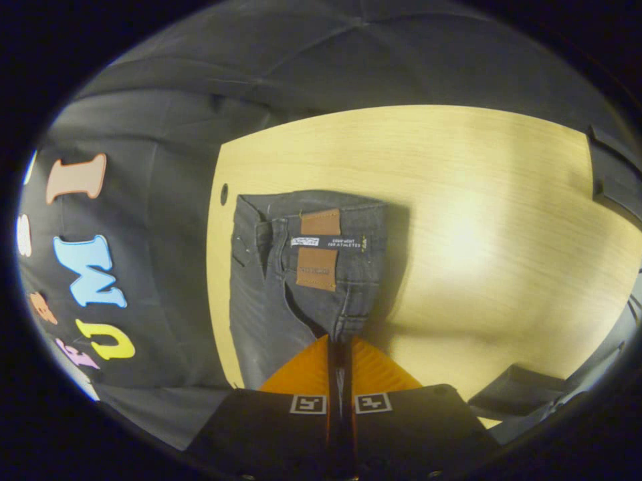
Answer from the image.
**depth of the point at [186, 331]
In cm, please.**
79.2 cm

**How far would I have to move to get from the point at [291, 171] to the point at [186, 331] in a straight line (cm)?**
99.8 cm

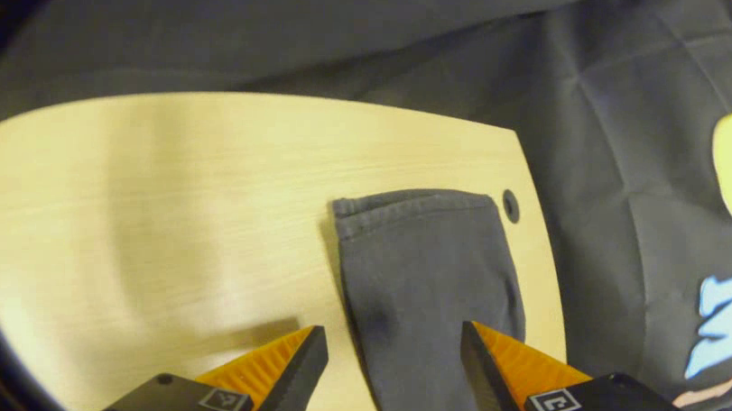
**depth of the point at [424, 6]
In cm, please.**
66.5 cm

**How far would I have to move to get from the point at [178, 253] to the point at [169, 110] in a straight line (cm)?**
11.8 cm

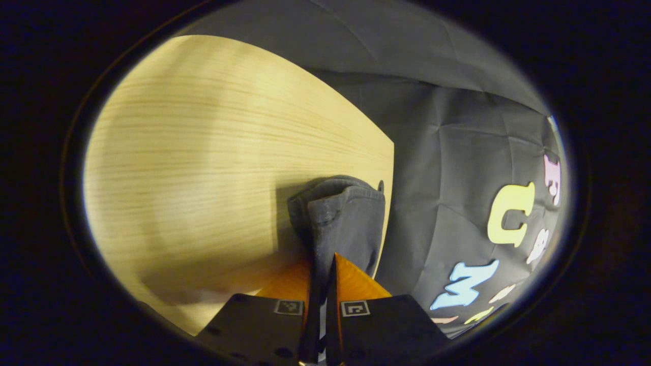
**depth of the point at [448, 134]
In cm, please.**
61.5 cm

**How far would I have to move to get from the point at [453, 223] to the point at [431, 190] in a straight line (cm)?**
21.8 cm

